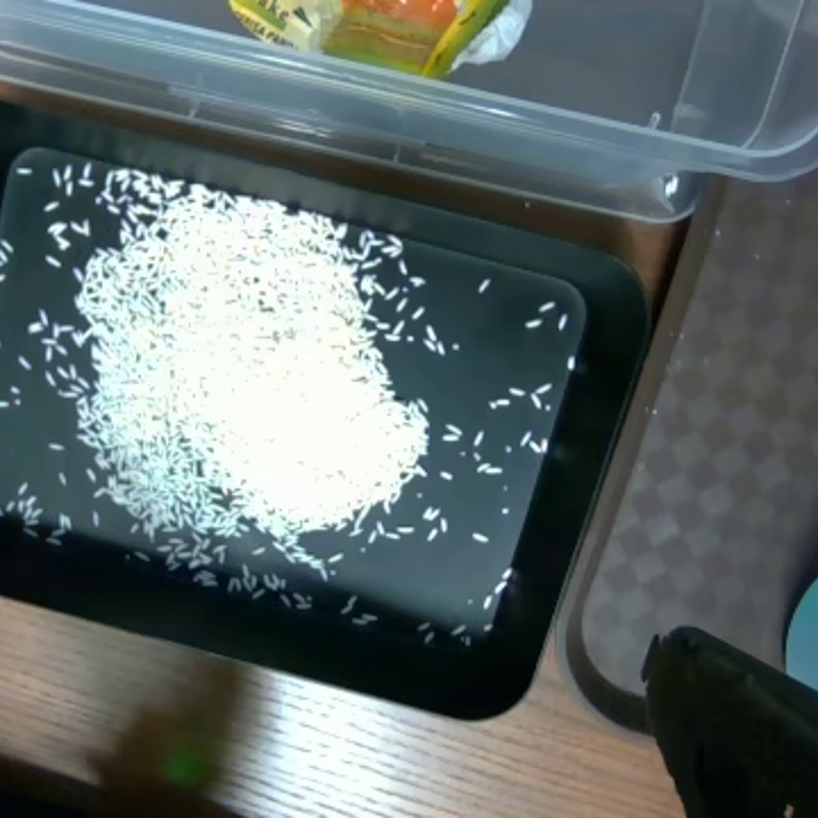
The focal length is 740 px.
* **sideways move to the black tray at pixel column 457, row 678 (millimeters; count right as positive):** +63
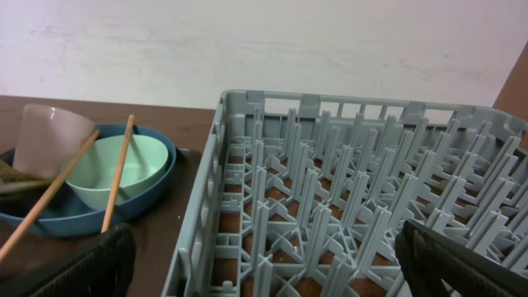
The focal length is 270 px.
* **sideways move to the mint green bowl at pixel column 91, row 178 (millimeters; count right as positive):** -224
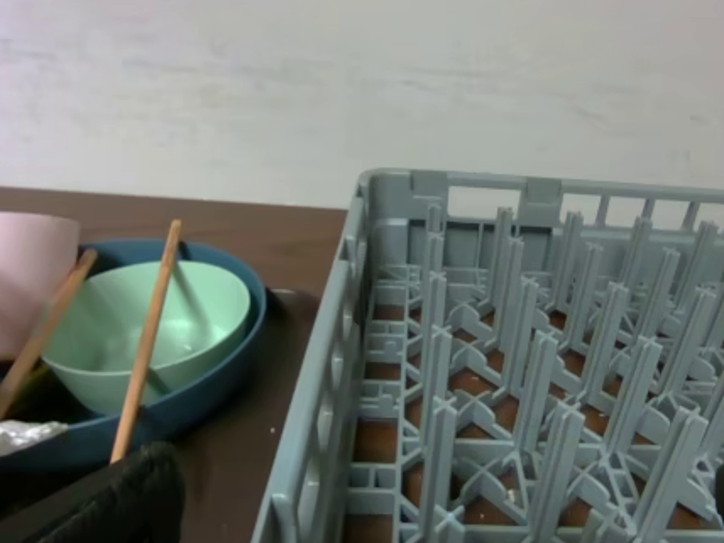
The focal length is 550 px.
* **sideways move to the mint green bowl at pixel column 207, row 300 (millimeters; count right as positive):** -162
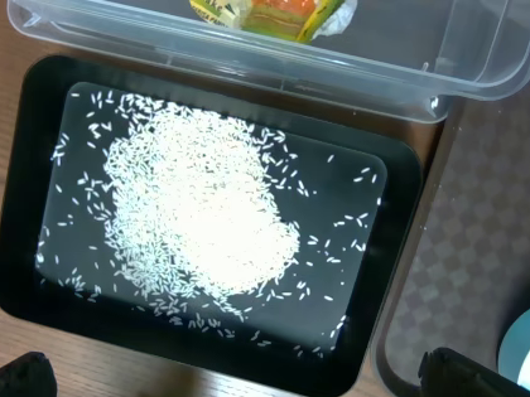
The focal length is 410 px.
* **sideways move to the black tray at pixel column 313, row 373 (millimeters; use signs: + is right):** +62
